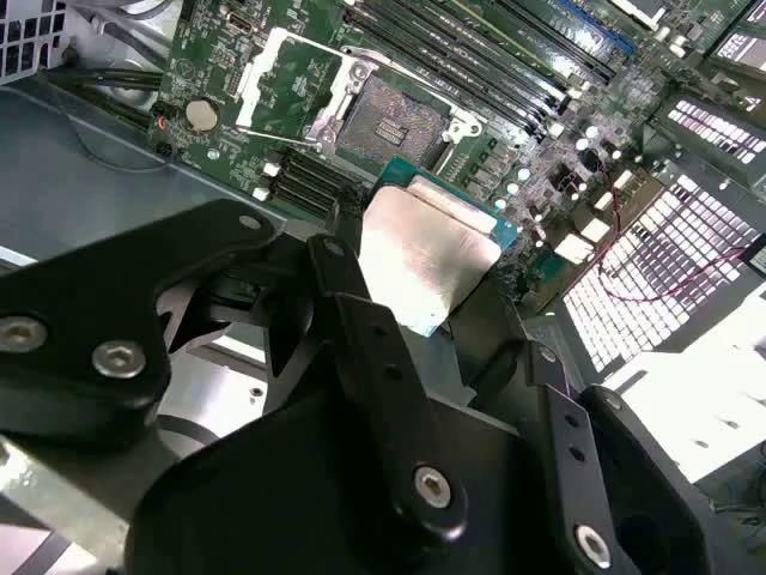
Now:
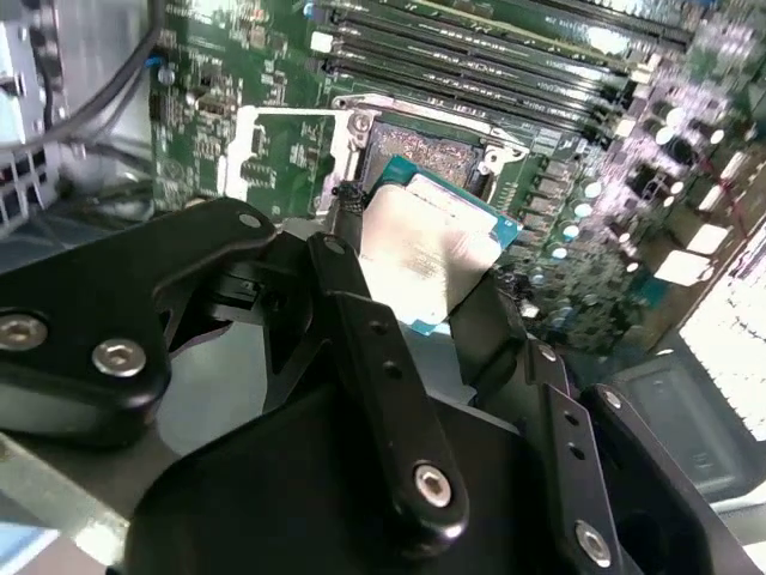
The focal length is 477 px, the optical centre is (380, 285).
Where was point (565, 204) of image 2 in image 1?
[501, 182]
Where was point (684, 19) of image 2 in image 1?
[611, 61]
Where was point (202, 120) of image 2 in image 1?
[226, 32]
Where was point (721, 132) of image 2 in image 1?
[619, 152]
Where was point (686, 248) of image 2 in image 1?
[580, 234]
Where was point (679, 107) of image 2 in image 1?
[595, 126]
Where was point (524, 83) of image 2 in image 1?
[492, 76]
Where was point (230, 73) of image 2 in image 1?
[262, 0]
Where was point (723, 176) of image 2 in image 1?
[614, 186]
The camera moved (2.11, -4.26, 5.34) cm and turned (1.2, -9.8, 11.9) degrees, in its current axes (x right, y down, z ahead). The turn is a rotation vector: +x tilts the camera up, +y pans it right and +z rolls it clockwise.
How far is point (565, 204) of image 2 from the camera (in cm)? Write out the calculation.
In image 1: (501, 182)
Lens distortion: small
Corrected for the turn = (501, 182) rotated by (-1.2, 9.8, -11.9) degrees = (566, 154)
Parallax in y = 154 - 204 = -50 px
Pixels from centre = 154 - 285 = -131 px
Depth = (focal length * move down - pixels from centre * move ahead) / parallax = (477 * (-4.26) - (-131) * 5.34) / (-50) = (-2032.02 - (-699.54)) / (-50) = -1332.48 / (-50) = 26.6 cm
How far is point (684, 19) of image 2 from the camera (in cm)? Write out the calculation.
In image 1: (611, 61)
Lens distortion: small
Corrected for the turn = (611, 61) rotated by (-1.2, 9.8, -11.9) degrees = (661, -3)
Parallax in x = 661 - 684 = -23 px
Pixels from centre = 661 - 380 = 281 px
Depth = (focal length * move right - pixels from centre * move ahead) / parallax = (477 * 2.11 - 281 * 5.34) / (-23) = (1006.47 - 1500.54) / (-23) = -494.07 / (-23) = 21.5 cm
